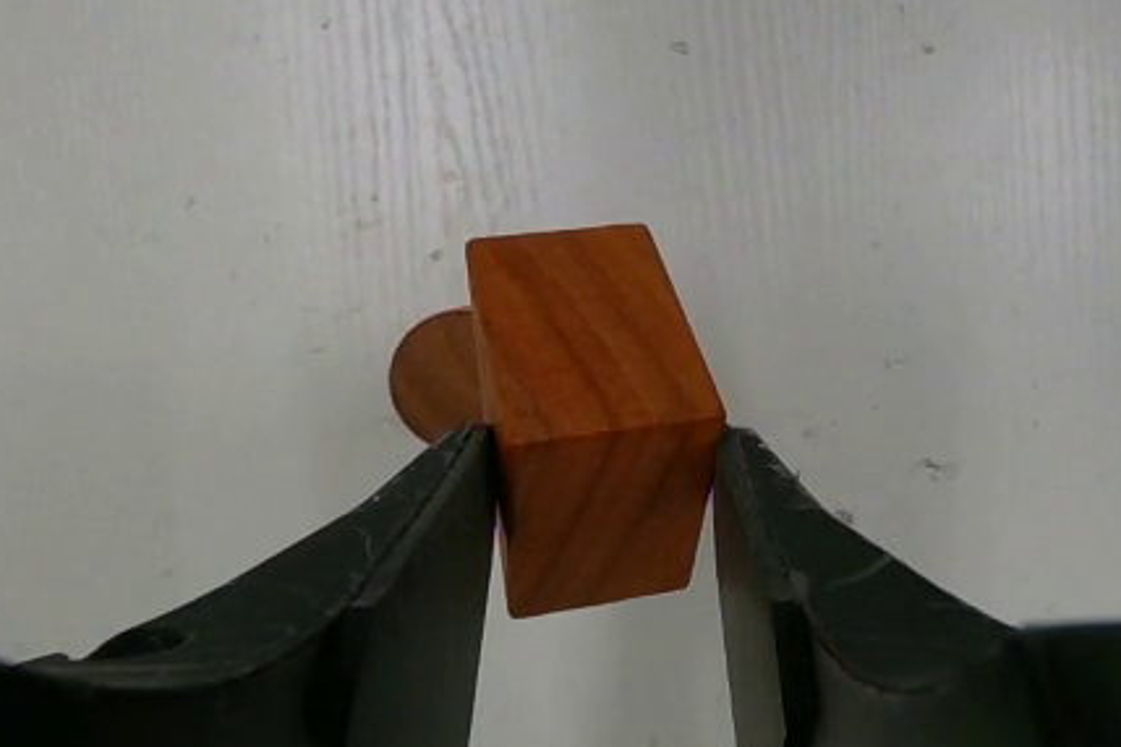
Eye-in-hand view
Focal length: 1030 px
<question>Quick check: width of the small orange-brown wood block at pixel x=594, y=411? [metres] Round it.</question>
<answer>0.03 metres</answer>
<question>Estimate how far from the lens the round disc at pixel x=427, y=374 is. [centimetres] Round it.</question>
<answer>20 centimetres</answer>
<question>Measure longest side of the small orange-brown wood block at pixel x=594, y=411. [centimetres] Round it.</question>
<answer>6 centimetres</answer>
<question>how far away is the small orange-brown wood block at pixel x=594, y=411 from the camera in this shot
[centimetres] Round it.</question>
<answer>13 centimetres</answer>
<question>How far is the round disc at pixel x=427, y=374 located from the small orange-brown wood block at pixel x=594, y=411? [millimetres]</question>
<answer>80 millimetres</answer>
